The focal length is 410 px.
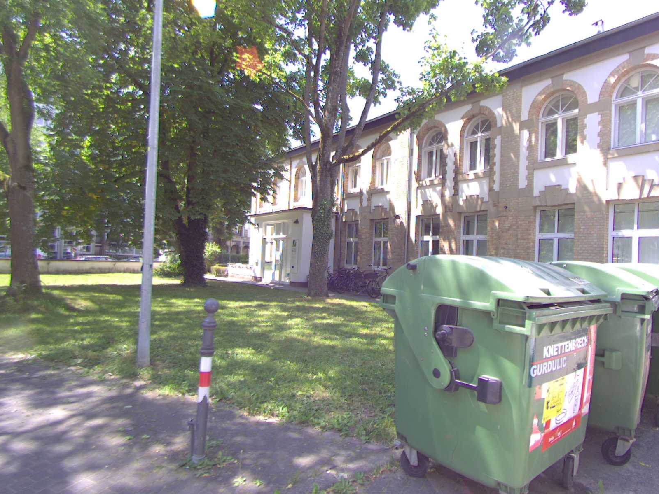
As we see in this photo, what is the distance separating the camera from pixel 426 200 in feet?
52.7

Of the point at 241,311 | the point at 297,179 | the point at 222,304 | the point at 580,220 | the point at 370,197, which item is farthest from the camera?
the point at 297,179

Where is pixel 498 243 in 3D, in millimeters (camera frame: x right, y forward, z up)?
(5704, 13405, 133)

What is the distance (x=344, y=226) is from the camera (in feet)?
68.5

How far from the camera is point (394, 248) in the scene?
57.0ft

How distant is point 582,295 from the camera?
252 cm

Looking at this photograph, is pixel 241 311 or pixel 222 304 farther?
pixel 222 304

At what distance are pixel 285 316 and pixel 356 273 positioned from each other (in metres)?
8.84

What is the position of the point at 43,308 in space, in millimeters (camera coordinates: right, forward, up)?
(-5756, 8492, -1200)

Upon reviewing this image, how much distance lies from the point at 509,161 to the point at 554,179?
62.8 inches

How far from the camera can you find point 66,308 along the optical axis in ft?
29.3

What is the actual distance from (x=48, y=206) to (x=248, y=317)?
11966 millimetres

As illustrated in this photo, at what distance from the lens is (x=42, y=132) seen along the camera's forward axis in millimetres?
14795

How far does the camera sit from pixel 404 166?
56.1 ft

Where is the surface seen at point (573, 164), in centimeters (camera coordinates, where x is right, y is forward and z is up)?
(723, 1163, 236)

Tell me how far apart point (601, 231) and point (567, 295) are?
34.9ft

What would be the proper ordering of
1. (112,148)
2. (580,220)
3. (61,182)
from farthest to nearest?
(112,148)
(61,182)
(580,220)

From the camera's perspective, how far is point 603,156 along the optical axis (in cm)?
1101

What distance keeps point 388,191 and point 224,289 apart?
8384 mm

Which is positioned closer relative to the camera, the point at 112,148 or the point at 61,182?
the point at 61,182

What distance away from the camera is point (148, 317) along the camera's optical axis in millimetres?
7566

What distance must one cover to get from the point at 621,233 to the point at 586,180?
1.70m

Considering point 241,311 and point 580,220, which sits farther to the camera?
point 580,220
